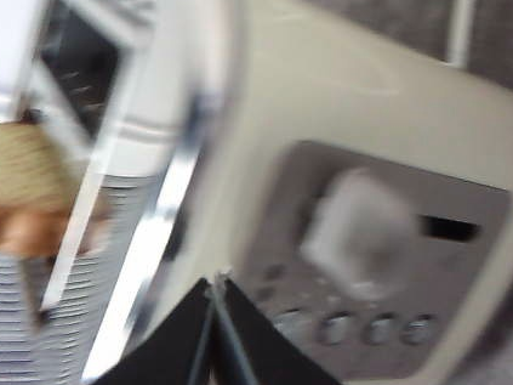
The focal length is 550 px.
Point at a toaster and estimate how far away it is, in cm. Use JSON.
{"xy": [366, 183], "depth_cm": 14.3}
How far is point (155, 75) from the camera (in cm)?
15.0
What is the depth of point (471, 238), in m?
0.193
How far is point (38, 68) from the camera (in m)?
0.288
